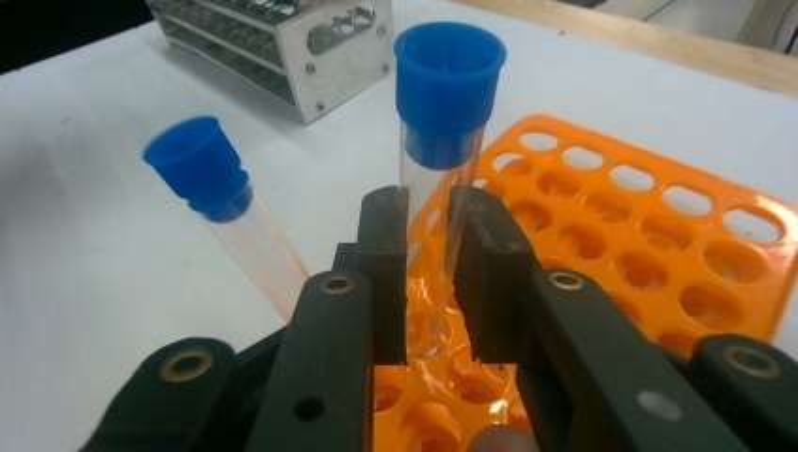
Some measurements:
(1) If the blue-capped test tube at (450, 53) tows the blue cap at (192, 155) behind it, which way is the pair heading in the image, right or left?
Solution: right
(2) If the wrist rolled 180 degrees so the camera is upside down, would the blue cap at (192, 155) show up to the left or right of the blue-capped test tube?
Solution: right
